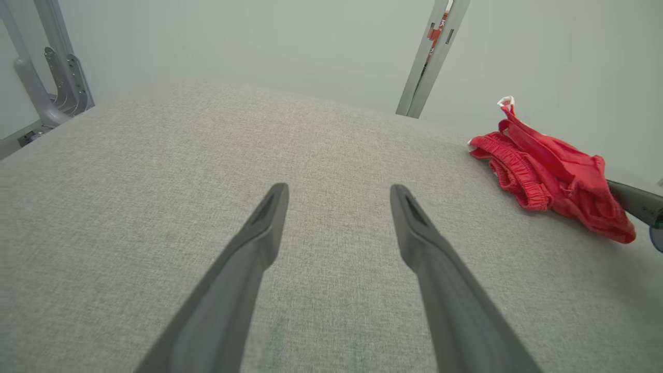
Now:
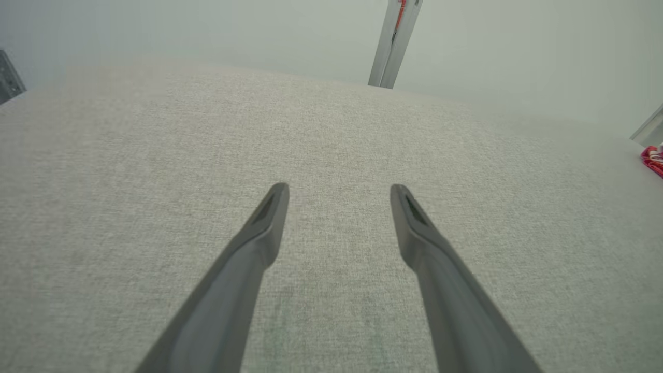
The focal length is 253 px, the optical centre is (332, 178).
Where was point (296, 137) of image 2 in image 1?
[337, 158]
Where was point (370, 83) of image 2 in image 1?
[397, 112]
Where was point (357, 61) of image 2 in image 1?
[386, 92]
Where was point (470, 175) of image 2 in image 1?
[489, 203]
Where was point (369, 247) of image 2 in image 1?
[398, 255]
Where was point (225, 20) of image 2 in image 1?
[272, 49]
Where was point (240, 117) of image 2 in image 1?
[291, 138]
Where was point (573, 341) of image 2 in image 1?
[575, 355]
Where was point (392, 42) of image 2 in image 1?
[421, 77]
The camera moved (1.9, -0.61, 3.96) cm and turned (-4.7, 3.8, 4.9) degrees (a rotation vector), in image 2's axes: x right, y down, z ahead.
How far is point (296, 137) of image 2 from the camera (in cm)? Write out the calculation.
In image 1: (337, 158)
Lens distortion: small
Corrected for the turn = (337, 158) rotated by (4.7, -3.8, -4.9) degrees = (318, 137)
Parallax in x = 318 − 296 = 22 px
Pixels from centre = 318 − 332 = -14 px
Depth = (focal length × move right − pixels from centre × move ahead) ÷ parallax = (253 × 1.9 − (-14) × 3.96) ÷ 22 = (480.7 − (-55.44)) ÷ 22 = 536.14 ÷ 22 = 24.4 cm
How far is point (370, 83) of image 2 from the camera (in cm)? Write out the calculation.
In image 1: (397, 112)
Lens distortion: small
Corrected for the turn = (397, 112) rotated by (4.7, -3.8, -4.9) degrees = (374, 86)
Parallax in x = 374 − 370 = 4 px, too small to triangulate
Depth by eye ≈ 71.2 cm
